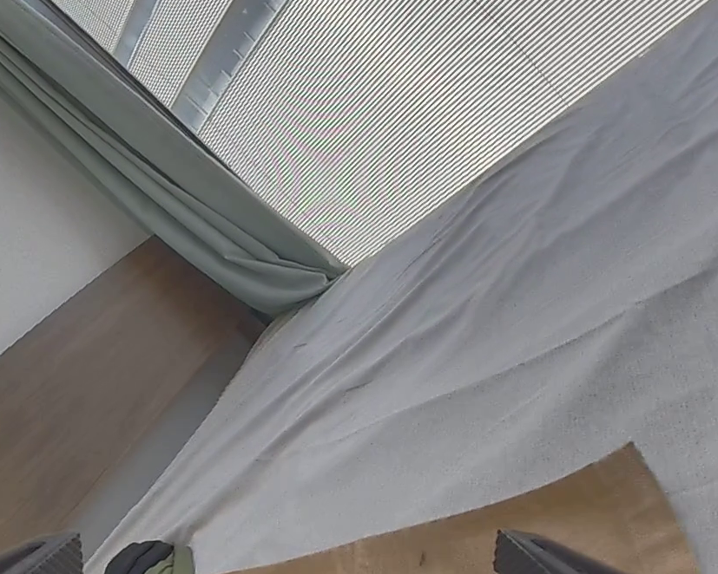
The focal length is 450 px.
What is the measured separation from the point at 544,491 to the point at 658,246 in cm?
21.4

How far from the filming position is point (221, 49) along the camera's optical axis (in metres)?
1.098

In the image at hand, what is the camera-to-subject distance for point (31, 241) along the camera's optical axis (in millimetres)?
1033

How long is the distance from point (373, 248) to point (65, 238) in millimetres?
882

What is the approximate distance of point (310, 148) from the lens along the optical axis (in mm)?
1164

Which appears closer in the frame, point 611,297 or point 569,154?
point 611,297

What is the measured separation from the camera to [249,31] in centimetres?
105.4

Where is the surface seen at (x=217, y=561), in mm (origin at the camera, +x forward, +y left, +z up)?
(425, 148, -302)

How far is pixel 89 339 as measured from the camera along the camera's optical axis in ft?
3.315

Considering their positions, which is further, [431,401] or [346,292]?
[346,292]

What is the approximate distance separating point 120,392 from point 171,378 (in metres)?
0.147

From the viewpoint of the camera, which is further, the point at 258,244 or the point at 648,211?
the point at 258,244

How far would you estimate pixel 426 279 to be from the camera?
0.672m

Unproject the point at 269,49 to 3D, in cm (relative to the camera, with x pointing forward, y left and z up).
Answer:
(106.3, 21.2, 61.0)

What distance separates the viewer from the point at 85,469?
33.27 inches

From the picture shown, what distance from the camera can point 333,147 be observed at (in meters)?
1.144

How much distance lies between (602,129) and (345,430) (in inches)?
21.22

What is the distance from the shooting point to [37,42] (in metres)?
1.007

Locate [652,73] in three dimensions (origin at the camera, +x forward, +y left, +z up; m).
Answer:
(0.599, -0.452, 0.322)

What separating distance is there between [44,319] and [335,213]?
2.699ft

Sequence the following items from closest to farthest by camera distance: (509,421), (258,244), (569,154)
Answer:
1. (509,421)
2. (569,154)
3. (258,244)

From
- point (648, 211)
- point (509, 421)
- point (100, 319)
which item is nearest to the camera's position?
point (509, 421)

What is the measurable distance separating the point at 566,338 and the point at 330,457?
0.860ft
